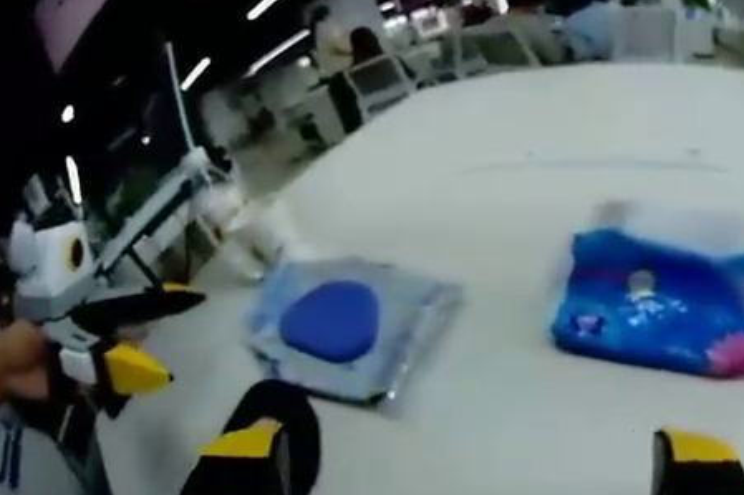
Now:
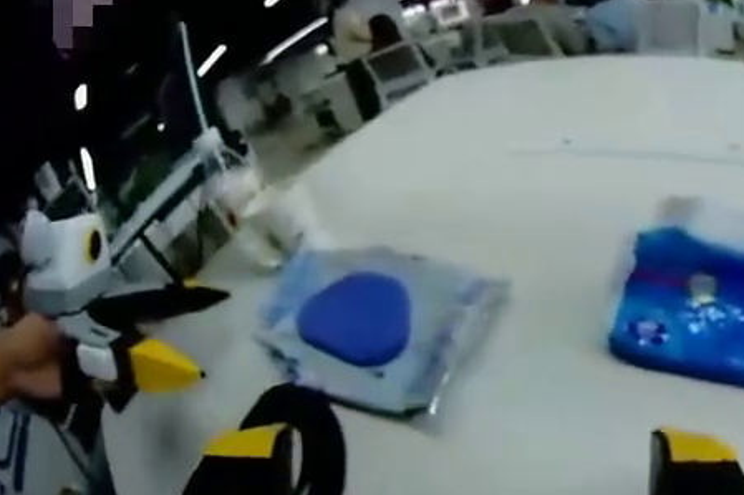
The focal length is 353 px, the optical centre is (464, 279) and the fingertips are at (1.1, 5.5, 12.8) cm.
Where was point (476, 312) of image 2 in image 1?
[433, 311]
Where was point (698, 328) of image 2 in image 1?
[637, 320]
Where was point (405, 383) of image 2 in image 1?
[371, 375]
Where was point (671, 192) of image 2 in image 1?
[610, 197]
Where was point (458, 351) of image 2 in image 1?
[417, 346]
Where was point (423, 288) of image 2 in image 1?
[391, 293]
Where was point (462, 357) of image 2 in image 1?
[422, 351]
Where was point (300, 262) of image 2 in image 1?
[281, 273]
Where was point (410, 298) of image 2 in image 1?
[379, 302]
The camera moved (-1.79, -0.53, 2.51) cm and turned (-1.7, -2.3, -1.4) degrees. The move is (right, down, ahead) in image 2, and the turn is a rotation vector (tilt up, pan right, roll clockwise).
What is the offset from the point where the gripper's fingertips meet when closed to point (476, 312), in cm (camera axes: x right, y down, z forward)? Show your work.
Same point in image 1: (433, 311)
Lens distortion: small
Corrected for the turn = (433, 311) rotated by (1.7, 2.3, 1.4) degrees = (447, 300)
Parallax in x = 447 − 476 = -29 px
Pixels from centre = 447 − 464 = -17 px
Depth = (focal length × move right − pixels from centre × move ahead) ÷ parallax = (353 × (-1.79) − (-17) × 2.51) ÷ (-29) = (-631.87 − (-42.67)) ÷ (-29) = -589.2 ÷ (-29) = 20.3 cm
Right of the camera = (x − centre x) × depth ÷ focal length = (476 − 464) × 20.3 ÷ 353 = 0.7 cm
Down from the camera = (y − centre y) × depth ÷ focal length = (312 − 279) × 20.3 ÷ 353 = 1.9 cm
Offset = (right, down, depth) − fingertips = (0.7, 1.9, 20.3) − (1.1, 5.5, 12.8) = (-0.4, -3.6, 7.5) cm
Between the fingers? no
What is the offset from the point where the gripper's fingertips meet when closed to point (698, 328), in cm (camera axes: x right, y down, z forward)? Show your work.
Same point in image 1: (637, 320)
Lens distortion: too large to triangulate
Depth ≈ 15.7 cm
Right of the camera ≈ 12.4 cm
Down from the camera ≈ 2.6 cm
Offset = (right, down, depth) − fingertips = (12.4, 2.6, 15.7) − (1.1, 5.5, 12.8) = (11.3, -2.9, 2.9) cm
Between the fingers? no
